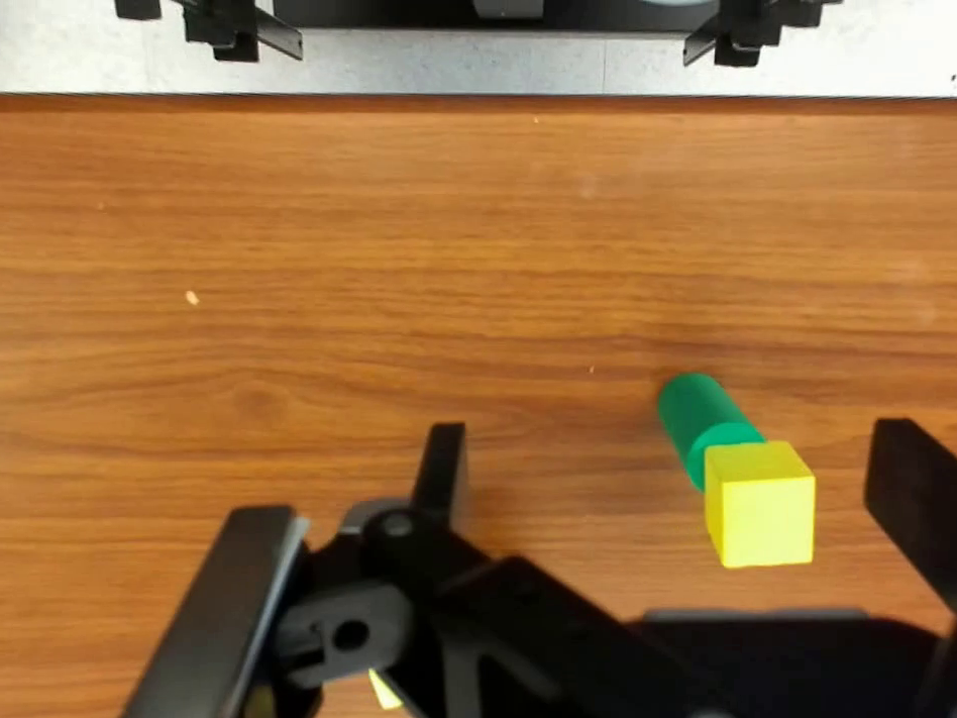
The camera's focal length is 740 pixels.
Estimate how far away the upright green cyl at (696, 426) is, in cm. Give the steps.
Actual size ≈ 2.9 cm
Edge pixels: (674, 444), (731, 399)
Apparent size = √((731 − 674)² + (444 − 399)²) = 73 px
Depth = focal length × actual size ÷ apparent size = 740 × 2.9 ÷ 73 = 29.4 cm
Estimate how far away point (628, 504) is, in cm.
33.3
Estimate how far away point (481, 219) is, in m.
0.30
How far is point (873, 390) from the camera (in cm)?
32.2
